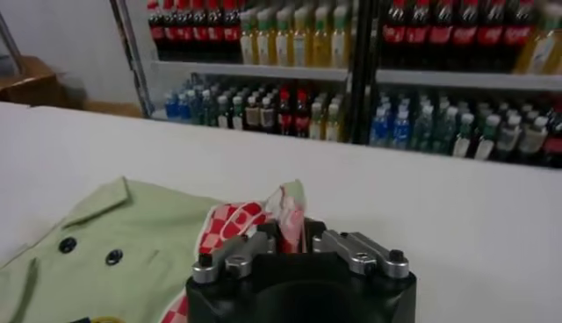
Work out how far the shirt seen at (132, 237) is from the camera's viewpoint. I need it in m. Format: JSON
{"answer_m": 0.262}
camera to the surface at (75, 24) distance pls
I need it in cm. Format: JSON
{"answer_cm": 207.6}
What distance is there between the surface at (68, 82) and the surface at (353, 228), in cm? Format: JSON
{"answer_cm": 290.6}
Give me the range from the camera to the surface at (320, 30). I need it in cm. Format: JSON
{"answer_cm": 105.9}
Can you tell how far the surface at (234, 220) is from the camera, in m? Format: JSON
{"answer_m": 0.250}
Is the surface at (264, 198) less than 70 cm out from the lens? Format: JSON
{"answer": true}
